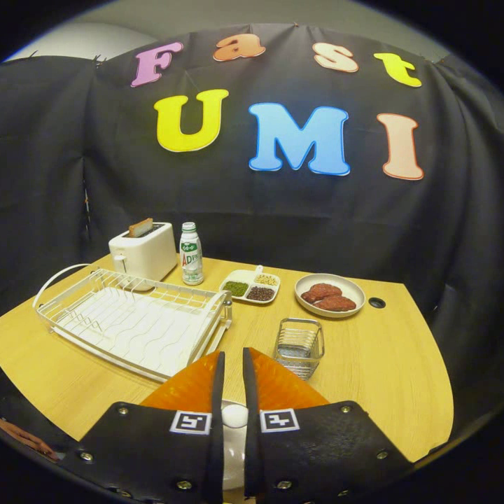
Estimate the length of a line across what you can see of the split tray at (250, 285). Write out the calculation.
Actual span ≈ 16.0 cm
Edges: (225, 278), (278, 289)
Span in the image = √((278 − 225)² + (289 − 278)²) = 54 px
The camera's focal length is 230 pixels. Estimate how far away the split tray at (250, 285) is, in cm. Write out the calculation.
Distance = focal length × actual span / span in the image = 230 × 16.0 / 54 = 68.1 cm
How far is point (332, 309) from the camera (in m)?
0.526
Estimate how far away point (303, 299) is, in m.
0.569
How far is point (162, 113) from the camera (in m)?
0.687
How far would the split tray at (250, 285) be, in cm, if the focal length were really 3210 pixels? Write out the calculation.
Distance = focal length × actual span / span in the image = 3210 × 16.0 / 54 = 951.1 cm
